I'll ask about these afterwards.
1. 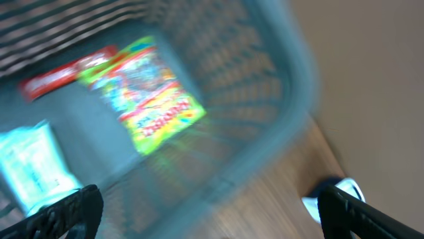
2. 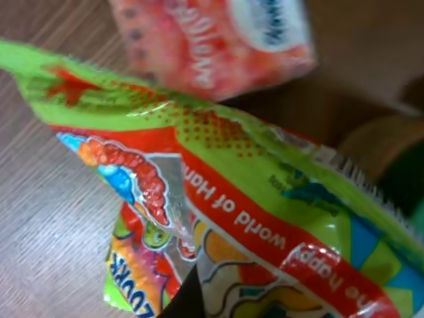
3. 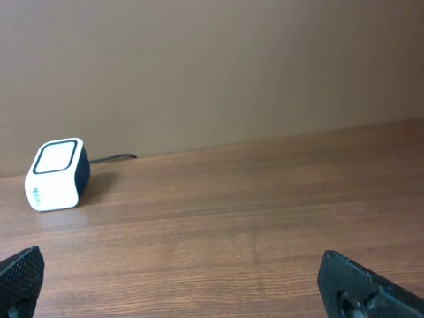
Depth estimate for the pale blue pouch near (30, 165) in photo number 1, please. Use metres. 0.321
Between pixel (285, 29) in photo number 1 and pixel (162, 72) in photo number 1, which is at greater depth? pixel (162, 72) in photo number 1
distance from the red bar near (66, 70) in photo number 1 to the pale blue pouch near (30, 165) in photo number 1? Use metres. 0.159
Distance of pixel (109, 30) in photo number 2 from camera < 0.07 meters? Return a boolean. false
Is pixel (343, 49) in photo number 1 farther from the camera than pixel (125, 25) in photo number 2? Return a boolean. true
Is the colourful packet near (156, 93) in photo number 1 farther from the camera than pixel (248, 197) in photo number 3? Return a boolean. false
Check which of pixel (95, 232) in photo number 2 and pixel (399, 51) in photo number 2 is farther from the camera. pixel (95, 232) in photo number 2
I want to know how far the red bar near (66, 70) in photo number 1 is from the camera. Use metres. 0.354
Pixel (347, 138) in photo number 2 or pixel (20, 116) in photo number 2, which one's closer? pixel (347, 138) in photo number 2
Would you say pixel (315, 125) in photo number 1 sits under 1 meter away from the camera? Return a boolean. true
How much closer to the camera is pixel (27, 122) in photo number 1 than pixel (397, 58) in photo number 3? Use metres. 0.246
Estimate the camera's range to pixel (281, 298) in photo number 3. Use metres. 0.285
